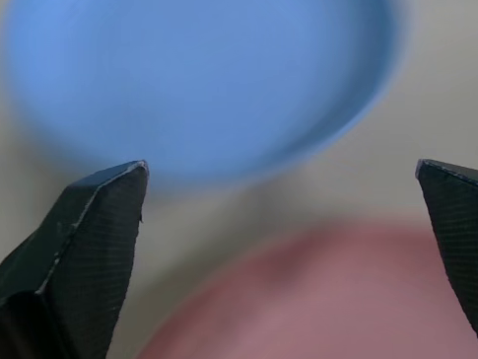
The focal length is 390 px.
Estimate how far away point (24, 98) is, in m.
0.171
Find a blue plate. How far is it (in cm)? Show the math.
Position in the image: (198, 39)
Edges: (3, 43), (399, 43)
Size in pixels = 399 - 3 = 396 px
Actual size ≈ 18.9 cm
Depth = focal length · actual size / size in pixels = 390 · 18.9 / 396 = 18.6 cm
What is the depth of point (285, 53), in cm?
19.2
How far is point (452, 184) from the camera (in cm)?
8.6
